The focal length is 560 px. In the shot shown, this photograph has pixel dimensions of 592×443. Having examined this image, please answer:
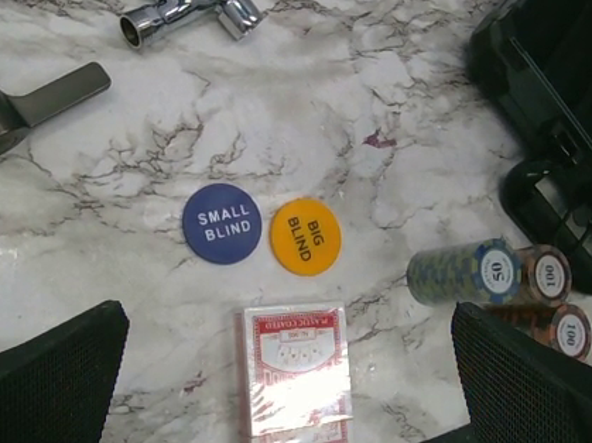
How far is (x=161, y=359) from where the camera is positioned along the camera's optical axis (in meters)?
0.30

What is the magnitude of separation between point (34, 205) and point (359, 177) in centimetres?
20.0

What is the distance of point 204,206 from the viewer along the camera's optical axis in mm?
324

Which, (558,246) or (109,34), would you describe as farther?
(558,246)

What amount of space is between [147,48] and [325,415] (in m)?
0.24

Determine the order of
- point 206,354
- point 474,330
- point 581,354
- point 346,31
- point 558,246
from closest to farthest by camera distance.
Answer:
point 474,330, point 206,354, point 581,354, point 346,31, point 558,246

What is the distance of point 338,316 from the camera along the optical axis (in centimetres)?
33.3

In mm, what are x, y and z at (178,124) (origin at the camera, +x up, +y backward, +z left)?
(56, -328, 68)

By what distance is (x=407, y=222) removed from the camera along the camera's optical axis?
38.9 centimetres

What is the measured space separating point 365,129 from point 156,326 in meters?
0.19

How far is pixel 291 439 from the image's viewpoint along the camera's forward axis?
308mm

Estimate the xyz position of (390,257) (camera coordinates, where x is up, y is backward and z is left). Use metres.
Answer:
(-0.025, -0.378, -0.065)

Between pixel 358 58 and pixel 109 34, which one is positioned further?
pixel 358 58

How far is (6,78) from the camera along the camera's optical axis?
29.2 cm

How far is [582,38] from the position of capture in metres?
0.48

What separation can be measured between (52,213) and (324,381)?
6.92 inches

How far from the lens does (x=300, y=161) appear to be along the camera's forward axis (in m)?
0.36

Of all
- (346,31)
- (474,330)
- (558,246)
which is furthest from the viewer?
(558,246)

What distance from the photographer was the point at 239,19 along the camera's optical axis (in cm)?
33.7

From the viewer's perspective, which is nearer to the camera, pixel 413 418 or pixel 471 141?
pixel 413 418

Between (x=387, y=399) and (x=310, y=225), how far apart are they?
127 mm

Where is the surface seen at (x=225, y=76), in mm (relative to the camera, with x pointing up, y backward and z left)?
(89, -346, 43)

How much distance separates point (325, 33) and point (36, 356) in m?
0.33
